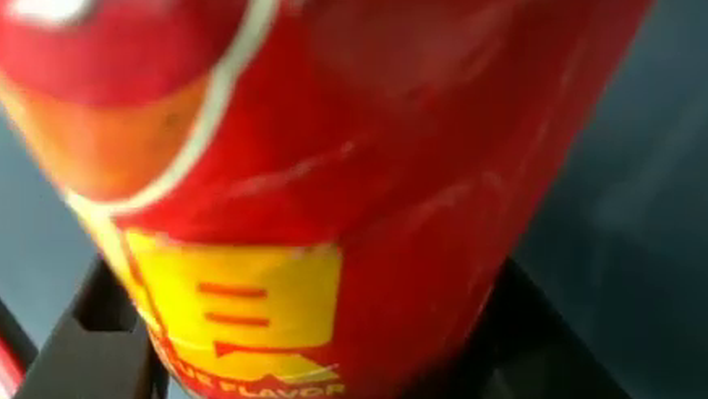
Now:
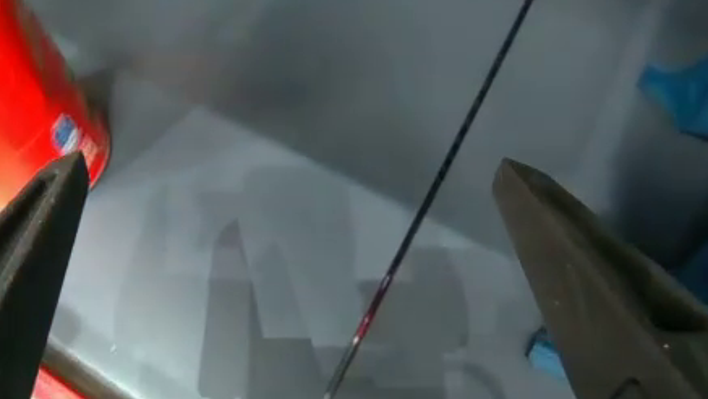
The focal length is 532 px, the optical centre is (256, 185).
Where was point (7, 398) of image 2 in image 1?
on the gripper
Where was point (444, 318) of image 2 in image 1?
out of view
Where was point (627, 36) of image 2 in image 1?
out of view
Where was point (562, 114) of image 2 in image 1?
out of view
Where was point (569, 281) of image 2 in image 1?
on the gripper
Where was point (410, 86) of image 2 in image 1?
out of view
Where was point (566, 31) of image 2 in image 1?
out of view
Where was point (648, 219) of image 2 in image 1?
out of view
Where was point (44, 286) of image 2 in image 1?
on the gripper
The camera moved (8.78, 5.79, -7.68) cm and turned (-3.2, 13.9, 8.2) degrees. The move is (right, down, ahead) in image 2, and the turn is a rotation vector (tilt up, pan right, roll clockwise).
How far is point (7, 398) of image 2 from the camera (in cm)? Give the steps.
In image 1: it moves with the camera, so can't triangulate
Estimated depth ≈ 8.2 cm
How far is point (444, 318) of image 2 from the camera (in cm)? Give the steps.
In image 1: out of view, so can't triangulate
Estimated depth ≈ 21.8 cm
